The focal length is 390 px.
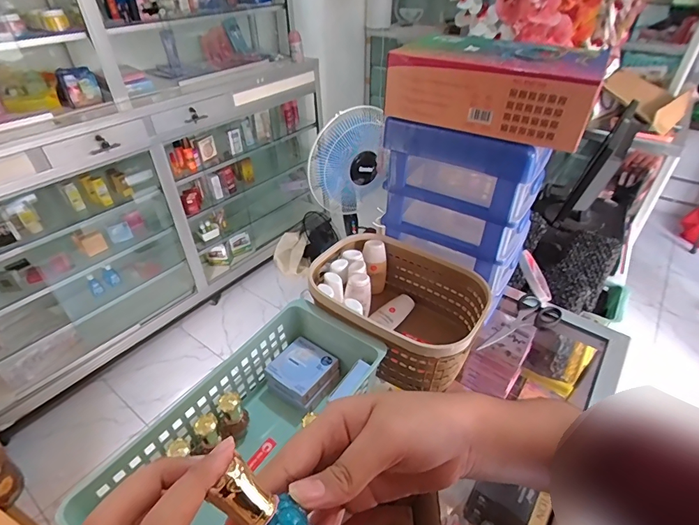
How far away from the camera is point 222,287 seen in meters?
1.97

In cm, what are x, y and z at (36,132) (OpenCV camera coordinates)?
(-100.2, -41.4, 126.4)

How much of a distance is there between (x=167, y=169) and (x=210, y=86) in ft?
1.29

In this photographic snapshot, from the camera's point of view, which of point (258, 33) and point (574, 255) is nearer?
point (574, 255)

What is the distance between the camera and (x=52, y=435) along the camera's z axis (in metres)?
1.44

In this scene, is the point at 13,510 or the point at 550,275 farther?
the point at 13,510

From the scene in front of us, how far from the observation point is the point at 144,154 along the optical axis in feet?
4.86

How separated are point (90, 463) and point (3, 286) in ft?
2.23

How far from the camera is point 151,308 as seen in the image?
175.3cm

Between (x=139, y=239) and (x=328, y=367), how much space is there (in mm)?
1440

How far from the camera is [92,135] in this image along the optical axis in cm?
131.2

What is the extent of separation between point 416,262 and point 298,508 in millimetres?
409

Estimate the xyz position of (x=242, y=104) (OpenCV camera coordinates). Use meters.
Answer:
(-0.477, -0.704, 1.758)

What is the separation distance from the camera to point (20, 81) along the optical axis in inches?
53.75

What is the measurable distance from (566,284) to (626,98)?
639mm

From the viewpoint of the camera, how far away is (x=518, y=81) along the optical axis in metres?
0.38

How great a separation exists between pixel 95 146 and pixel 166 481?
4.834ft

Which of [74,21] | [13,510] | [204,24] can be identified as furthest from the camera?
[204,24]

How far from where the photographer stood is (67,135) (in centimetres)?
127.3

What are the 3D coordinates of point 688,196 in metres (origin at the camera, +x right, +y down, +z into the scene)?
(1.819, -0.354, 2.120)

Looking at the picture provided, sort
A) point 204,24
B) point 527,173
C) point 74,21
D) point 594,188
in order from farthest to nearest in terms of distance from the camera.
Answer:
point 204,24, point 74,21, point 594,188, point 527,173

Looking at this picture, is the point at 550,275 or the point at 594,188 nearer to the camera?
the point at 550,275

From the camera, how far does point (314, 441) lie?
0.22 metres
